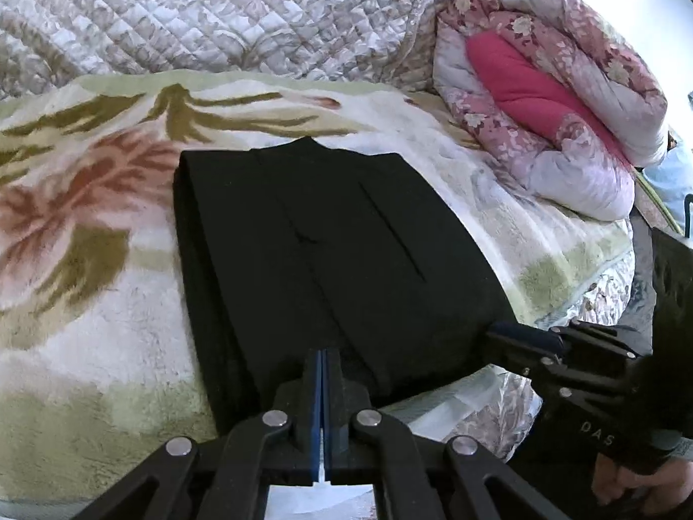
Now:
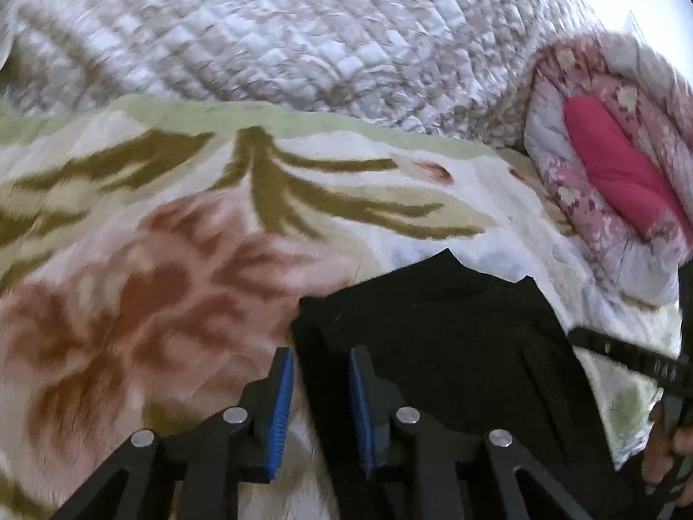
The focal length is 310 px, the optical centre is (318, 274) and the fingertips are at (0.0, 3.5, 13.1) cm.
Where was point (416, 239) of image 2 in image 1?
[288, 136]
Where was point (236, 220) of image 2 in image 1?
[151, 134]
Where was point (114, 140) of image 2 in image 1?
[73, 102]
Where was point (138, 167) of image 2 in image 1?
[89, 118]
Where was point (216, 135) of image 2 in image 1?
[146, 94]
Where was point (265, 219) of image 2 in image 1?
[172, 134]
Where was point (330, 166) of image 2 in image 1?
[228, 102]
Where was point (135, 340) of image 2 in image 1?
[75, 198]
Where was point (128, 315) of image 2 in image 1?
[73, 189]
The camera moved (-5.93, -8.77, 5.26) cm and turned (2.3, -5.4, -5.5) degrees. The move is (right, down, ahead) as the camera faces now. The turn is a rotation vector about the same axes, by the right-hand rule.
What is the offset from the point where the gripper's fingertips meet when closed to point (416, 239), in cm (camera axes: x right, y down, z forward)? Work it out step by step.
Same point in image 1: (288, 136)
Lens distortion: too large to triangulate
Depth by eye: about 20.7 cm
Right of the camera: about 6.8 cm
Down from the camera: about -2.4 cm
From the fingertips = (right, down, depth) - fingertips = (6.8, -2.4, 20.7) - (0.0, 3.5, 13.1) = (6.8, -5.9, 7.6) cm
If I closed now, would that point be between the fingertips? no
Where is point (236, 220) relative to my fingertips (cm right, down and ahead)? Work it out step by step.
Same point in image 1: (151, 134)
Lens distortion: too large to triangulate
Depth by eye: about 17.6 cm
Right of the camera: about -4.8 cm
Down from the camera: about -3.2 cm
From the fingertips = (right, down, depth) - fingertips = (-4.8, -3.2, 17.6) - (0.0, 3.5, 13.1) = (-4.8, -6.7, 4.5) cm
If I closed now, would that point be between the fingertips? no
